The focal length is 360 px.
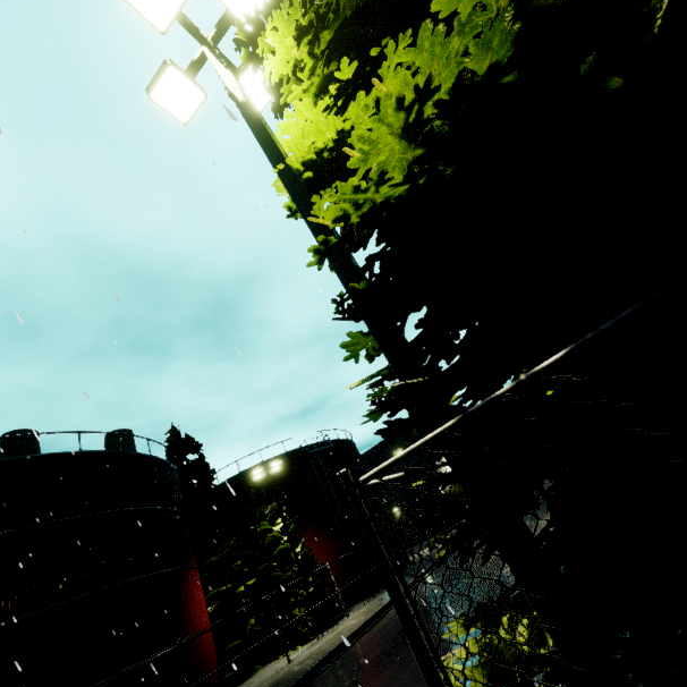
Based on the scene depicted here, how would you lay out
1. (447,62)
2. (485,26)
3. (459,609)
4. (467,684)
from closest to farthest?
(447,62) < (485,26) < (467,684) < (459,609)

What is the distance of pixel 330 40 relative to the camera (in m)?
5.01

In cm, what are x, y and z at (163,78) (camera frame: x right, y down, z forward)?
(-282, -416, 562)

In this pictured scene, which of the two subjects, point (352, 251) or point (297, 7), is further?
point (297, 7)

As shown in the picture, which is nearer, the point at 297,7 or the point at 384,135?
the point at 384,135

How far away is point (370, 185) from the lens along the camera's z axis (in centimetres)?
270

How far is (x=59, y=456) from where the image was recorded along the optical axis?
16930 mm

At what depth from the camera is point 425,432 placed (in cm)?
5937

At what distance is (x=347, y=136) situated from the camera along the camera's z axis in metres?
4.14

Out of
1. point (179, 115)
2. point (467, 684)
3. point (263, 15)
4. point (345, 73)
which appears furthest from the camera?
point (467, 684)

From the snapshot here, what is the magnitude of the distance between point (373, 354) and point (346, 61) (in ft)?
10.9

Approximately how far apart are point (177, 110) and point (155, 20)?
118 cm

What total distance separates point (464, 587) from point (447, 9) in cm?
1800

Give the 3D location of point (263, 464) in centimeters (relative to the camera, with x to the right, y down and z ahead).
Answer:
(-683, 1029, 3114)

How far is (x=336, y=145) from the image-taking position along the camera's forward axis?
12.7 ft

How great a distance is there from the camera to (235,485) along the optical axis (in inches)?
1203

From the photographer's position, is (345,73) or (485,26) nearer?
(485,26)

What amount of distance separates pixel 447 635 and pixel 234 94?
644 centimetres

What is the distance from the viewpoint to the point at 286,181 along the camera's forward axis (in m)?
3.82

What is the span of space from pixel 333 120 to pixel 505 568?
16808 millimetres

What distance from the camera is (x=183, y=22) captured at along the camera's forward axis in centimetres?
522

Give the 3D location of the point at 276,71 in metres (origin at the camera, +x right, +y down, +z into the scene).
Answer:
(-0.96, -3.86, 5.09)

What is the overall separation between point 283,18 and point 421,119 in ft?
12.2
